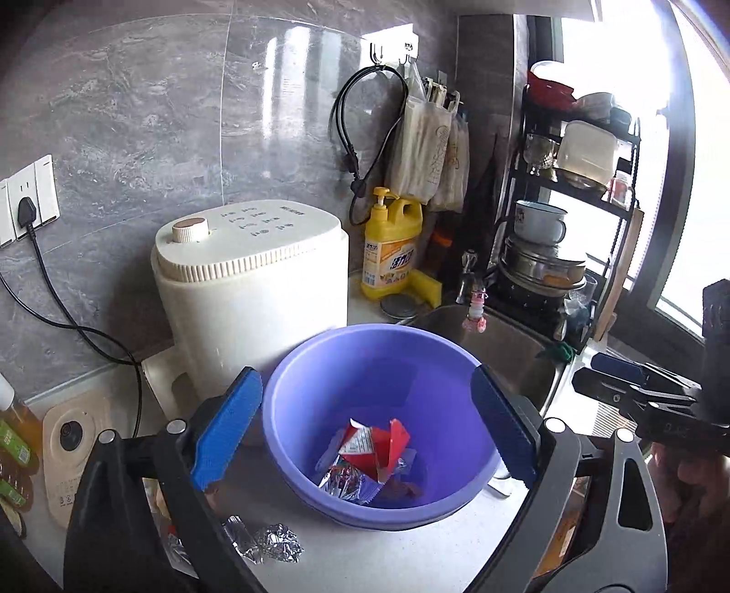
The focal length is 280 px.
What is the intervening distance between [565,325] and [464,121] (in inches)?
20.63

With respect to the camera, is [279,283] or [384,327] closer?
[279,283]

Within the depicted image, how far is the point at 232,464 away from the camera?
0.905 feet

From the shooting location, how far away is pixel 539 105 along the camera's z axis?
426 millimetres

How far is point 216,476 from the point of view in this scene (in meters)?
0.061

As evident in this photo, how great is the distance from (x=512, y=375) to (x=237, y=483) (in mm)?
606

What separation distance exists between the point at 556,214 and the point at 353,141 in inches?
18.76

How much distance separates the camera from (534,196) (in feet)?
2.160

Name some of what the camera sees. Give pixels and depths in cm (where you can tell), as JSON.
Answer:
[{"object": "white appliance", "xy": [251, 292], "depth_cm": 20.6}, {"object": "crumpled foil scrap", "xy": [267, 543]}, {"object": "purple bucket", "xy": [292, 411], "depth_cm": 23.0}, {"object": "white tabletop", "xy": [388, 561]}]

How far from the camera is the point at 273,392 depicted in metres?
0.199

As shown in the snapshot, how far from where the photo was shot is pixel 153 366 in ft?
0.787

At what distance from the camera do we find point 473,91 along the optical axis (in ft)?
1.815

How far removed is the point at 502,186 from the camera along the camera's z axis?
59.9 cm

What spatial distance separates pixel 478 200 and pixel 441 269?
0.204 meters

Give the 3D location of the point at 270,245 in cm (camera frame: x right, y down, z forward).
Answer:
(-7.6, -3.8, 21.7)

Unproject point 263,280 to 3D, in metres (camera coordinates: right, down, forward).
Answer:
(-0.078, -0.009, 0.208)

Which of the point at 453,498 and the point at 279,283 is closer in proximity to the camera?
the point at 453,498

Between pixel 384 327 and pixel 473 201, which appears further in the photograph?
pixel 473 201
